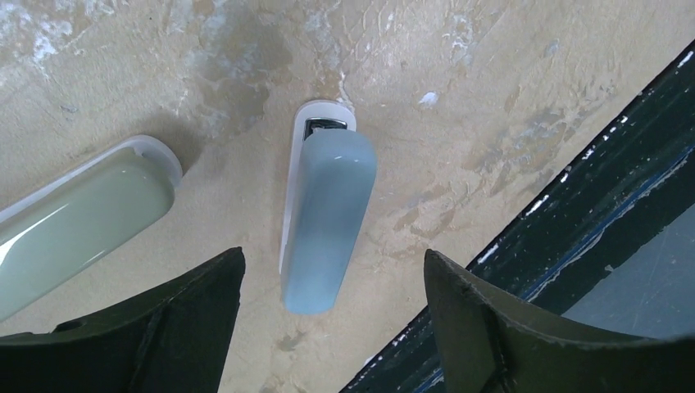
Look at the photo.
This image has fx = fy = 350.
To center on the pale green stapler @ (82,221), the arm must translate left.
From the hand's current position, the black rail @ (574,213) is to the right.
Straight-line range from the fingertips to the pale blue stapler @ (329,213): 2.2 cm.
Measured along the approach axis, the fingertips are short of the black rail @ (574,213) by 7.2 cm.
